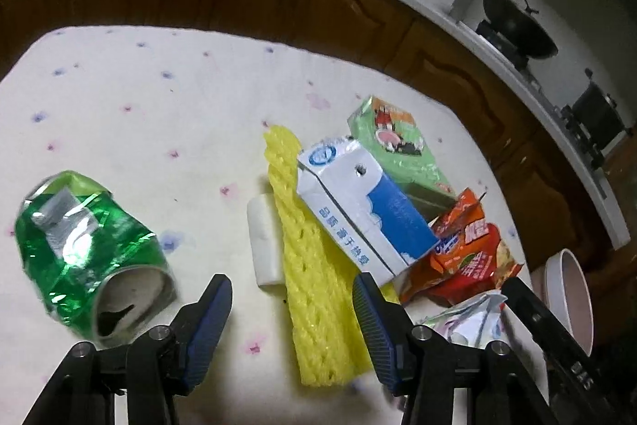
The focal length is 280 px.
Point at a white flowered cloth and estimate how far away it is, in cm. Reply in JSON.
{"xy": [165, 117], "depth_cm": 20.8}
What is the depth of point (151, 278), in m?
0.12
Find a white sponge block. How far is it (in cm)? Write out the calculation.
Pixel: (263, 222)
Edges: (261, 194), (271, 285)
Size in the image = sqrt((271 - 261)^2 + (285 - 194)^2) = 92 px
Physical size: about 5.8 cm
Distance = focal length * physical size / size in the image = 280 * 5.8 / 92 = 17.7 cm
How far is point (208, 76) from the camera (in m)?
0.25
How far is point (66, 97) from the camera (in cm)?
18.4
